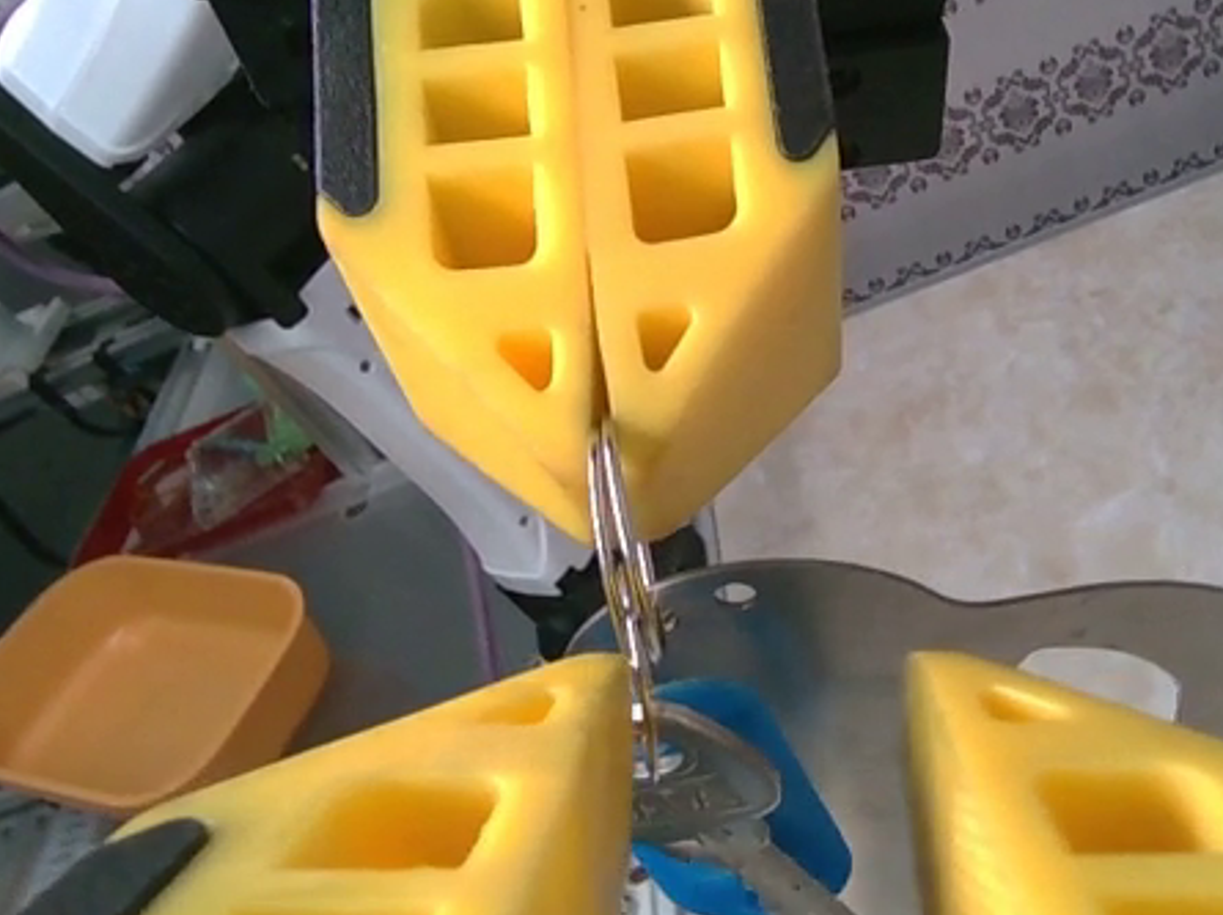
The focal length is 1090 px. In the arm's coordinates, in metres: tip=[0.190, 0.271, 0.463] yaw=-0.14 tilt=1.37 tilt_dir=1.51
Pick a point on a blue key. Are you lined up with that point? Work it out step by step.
Blue key: pixel (806, 828)
Going straight down, the gripper lands: below the picture
Offset right in the picture ≈ -0.006 m
Offset up in the picture ≈ 0.003 m
Picture right, in the arm's axes = (cos(yaw), sin(yaw)) = (cos(-0.14), sin(-0.14)) = (0.990, -0.140)
Picture up, in the arm's axes = (-sin(yaw), cos(yaw)) = (0.140, 0.990)
Move = offset right · picture right + offset up · picture up = -0.006 · (0.990, -0.140) + 0.003 · (0.140, 0.990) = (-0.006, 0.004) m
New position = tip + move = (0.190, 0.271) + (-0.006, 0.004) = (0.184, 0.275) m
Distance to move = √((-0.006)² + 0.004²) = 0.007 m
Lined up (within 0.02 m)? 0.007 < 0.02, so yes
